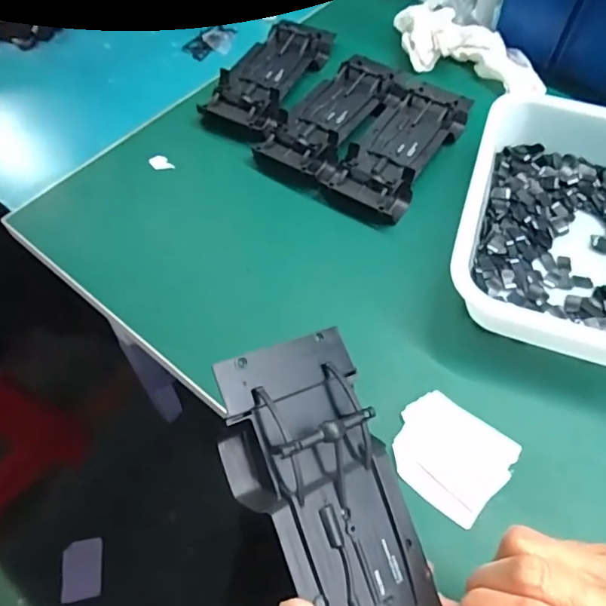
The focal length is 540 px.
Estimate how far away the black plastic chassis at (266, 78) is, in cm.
57.3
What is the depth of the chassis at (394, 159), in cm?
52.3
